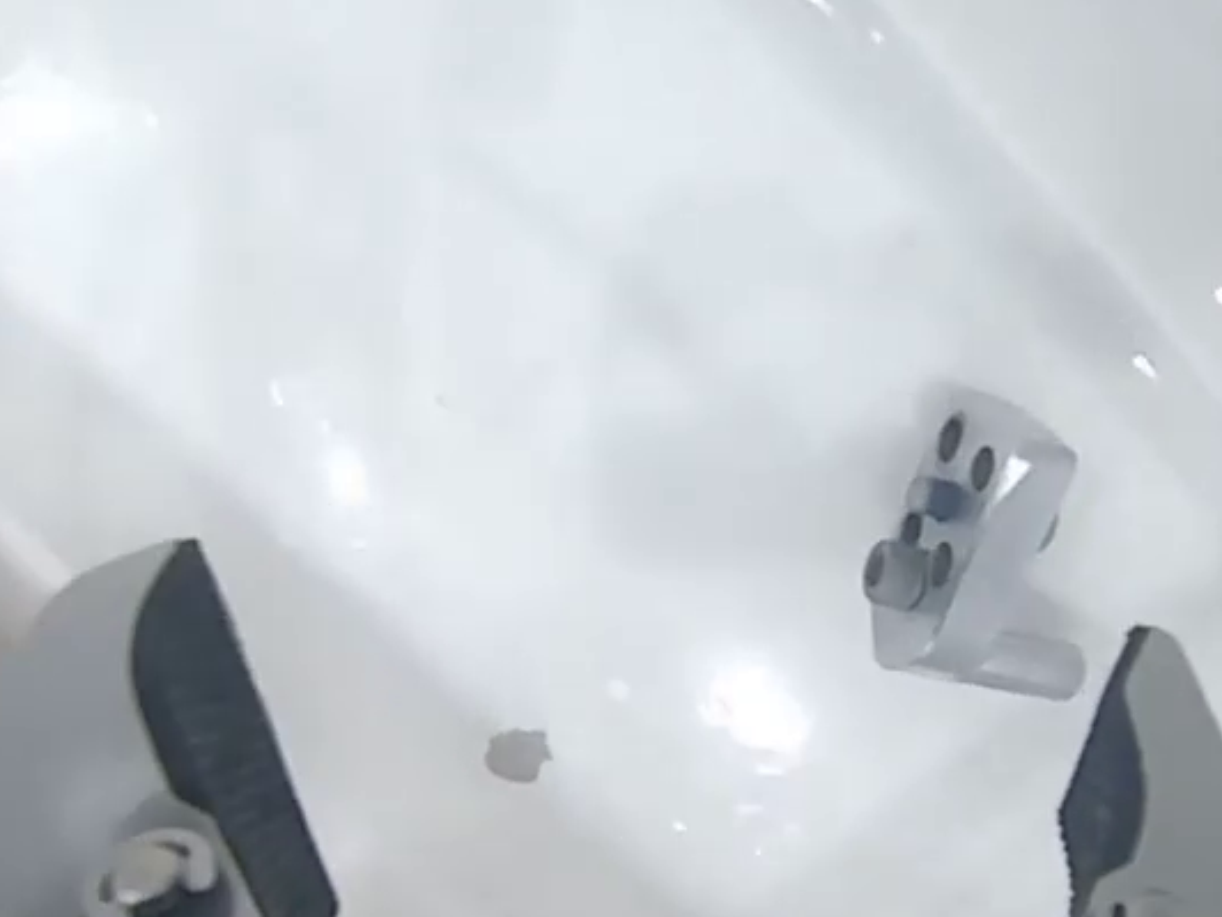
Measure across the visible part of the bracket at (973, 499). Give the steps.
Physical size ≈ 4.4 cm
Edge pixels: (973, 391), (973, 686)
Size in pixels = 686 − 391 = 295 px
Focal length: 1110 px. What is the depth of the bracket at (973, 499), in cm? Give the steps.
Distance = focal length × physical size / size in pixels = 1110 × 4.4 / 295 = 16.6 cm
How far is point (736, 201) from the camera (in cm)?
15.9
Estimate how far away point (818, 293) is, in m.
0.163
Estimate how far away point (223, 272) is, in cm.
17.7
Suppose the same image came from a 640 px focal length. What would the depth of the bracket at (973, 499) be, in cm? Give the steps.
Distance = focal length × physical size / size in pixels = 640 × 4.4 / 295 = 9.5 cm
